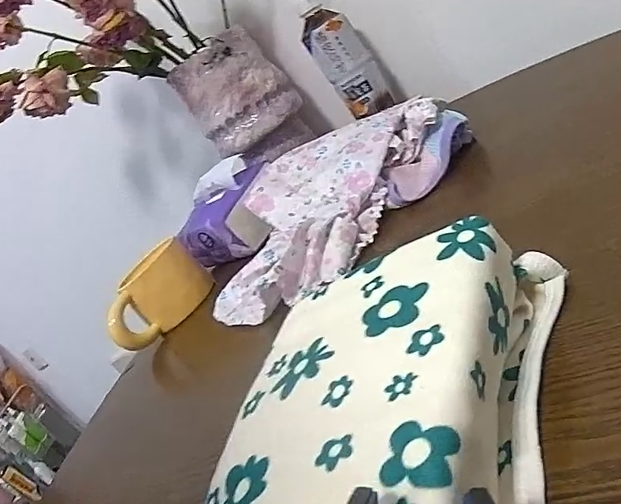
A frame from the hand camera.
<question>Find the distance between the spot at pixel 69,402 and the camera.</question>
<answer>182 cm.</answer>
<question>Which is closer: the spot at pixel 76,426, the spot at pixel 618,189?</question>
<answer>The spot at pixel 618,189.</answer>
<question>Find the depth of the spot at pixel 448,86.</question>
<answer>74 cm.</answer>
